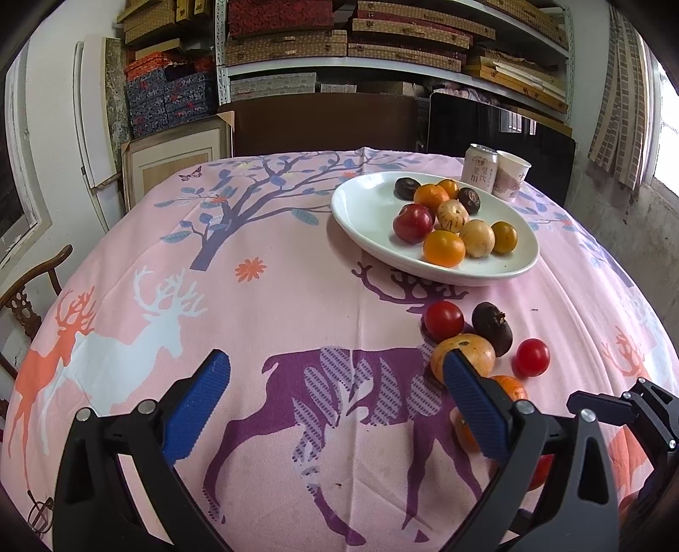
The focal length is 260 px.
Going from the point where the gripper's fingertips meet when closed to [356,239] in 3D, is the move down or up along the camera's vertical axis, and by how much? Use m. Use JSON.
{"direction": "up", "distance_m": 0.071}

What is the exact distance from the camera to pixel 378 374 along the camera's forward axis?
168 millimetres

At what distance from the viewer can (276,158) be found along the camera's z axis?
52.1cm

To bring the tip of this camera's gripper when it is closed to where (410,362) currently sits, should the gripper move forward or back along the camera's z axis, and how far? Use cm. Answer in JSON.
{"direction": "forward", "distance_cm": 4.4}

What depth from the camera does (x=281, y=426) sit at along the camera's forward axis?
13.9cm

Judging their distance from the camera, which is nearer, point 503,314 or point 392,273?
point 503,314

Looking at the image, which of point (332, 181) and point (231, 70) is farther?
point (231, 70)

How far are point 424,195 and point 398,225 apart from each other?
0.09 metres

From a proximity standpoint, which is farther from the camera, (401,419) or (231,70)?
(231,70)

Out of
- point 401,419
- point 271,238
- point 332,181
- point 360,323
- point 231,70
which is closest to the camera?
point 401,419

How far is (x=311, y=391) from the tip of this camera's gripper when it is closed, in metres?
0.05

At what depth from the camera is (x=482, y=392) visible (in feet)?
0.25

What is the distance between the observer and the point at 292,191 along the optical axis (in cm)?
38.6

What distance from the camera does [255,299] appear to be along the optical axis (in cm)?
21.9

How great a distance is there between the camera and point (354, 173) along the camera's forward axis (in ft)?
1.50

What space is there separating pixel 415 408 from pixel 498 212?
0.31 meters

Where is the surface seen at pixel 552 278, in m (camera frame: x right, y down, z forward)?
(0.266, -0.001, 0.239)

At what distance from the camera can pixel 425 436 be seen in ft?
0.44

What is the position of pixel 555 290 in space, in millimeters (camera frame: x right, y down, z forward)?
(257, 12, 225)

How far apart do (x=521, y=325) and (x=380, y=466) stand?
6.89 inches

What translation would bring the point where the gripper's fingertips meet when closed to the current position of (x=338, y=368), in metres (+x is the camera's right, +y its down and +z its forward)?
(0.002, 0.026, 0.041)

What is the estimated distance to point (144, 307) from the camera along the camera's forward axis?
7.81 inches

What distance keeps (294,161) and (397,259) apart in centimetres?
39.8

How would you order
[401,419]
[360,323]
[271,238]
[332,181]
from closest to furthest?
[401,419] → [360,323] → [271,238] → [332,181]

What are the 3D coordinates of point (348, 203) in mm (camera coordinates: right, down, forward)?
(16, -94, 311)

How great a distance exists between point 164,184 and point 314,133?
765 millimetres

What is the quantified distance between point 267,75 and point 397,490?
4.409 feet
